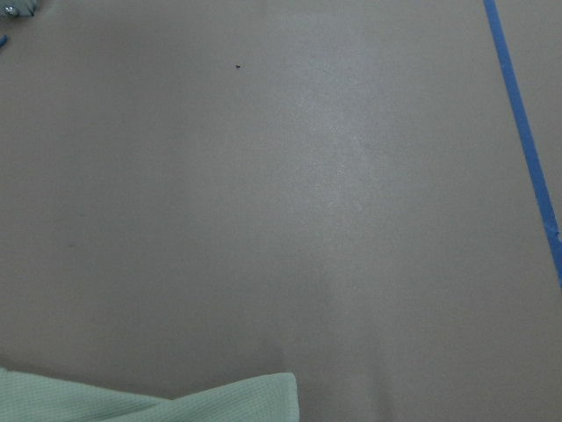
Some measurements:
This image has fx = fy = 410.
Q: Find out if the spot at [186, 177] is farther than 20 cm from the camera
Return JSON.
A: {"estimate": true}
